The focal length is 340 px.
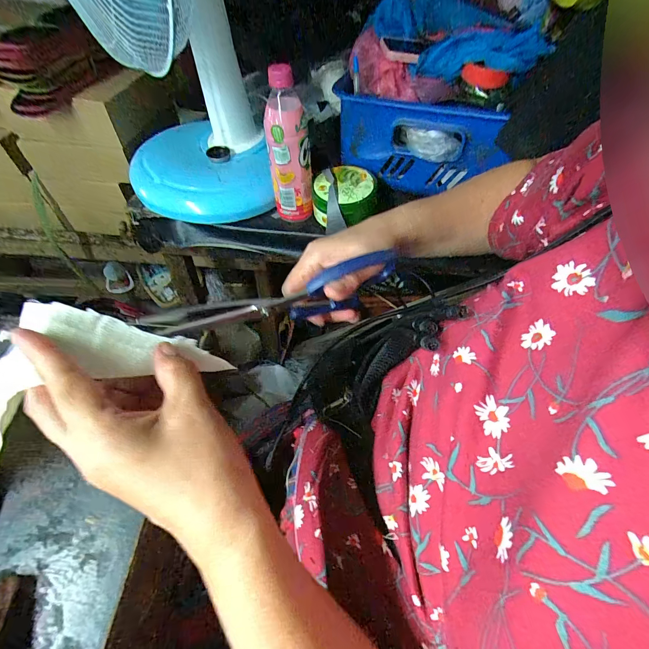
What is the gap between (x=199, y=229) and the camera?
1.885 ft

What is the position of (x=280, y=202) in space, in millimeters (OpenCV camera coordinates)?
(-70, -197, 543)

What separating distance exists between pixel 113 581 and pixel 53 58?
913mm

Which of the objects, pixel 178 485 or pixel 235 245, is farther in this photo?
pixel 235 245

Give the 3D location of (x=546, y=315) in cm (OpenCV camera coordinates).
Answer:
(13.0, -0.6, 19.8)

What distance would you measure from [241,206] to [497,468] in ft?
1.707

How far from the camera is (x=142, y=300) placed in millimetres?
1127

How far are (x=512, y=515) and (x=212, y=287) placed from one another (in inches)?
37.04

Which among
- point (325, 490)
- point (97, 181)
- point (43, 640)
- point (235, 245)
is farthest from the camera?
point (97, 181)

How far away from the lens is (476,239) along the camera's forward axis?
1.161ft

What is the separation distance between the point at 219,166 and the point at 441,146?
0.363 m

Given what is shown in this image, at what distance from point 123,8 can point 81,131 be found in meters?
0.347

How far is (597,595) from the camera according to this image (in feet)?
0.401

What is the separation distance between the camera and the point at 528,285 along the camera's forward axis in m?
0.216

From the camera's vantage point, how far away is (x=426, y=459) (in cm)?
22.4

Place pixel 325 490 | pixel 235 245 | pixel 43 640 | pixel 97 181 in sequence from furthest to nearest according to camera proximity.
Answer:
1. pixel 97 181
2. pixel 235 245
3. pixel 325 490
4. pixel 43 640

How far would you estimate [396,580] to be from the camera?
8.85 inches

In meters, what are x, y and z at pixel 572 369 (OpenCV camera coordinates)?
(0.124, 0.022, 0.169)

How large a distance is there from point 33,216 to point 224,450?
38.05 inches

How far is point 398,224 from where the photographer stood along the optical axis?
291 mm

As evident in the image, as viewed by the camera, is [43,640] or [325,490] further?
[325,490]

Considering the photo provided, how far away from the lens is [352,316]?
1.019 ft
